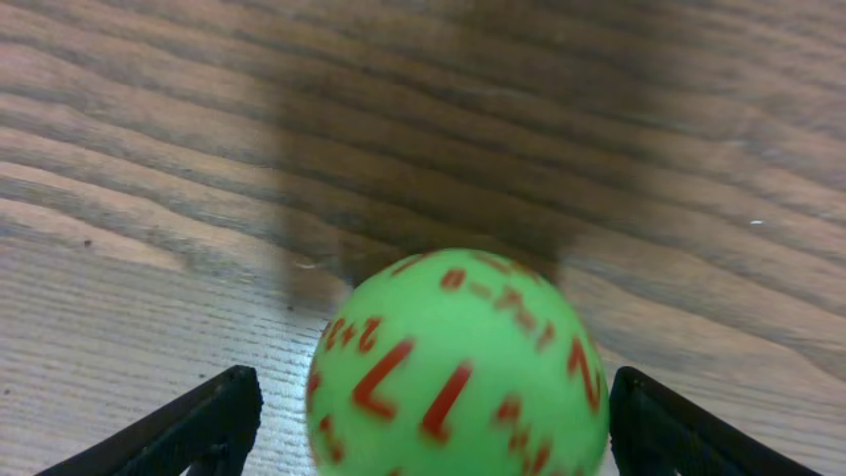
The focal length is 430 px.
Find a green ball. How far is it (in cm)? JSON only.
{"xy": [456, 390], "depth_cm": 7.3}
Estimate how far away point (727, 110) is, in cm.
12.2
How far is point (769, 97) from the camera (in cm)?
12.2
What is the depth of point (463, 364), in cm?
7.4
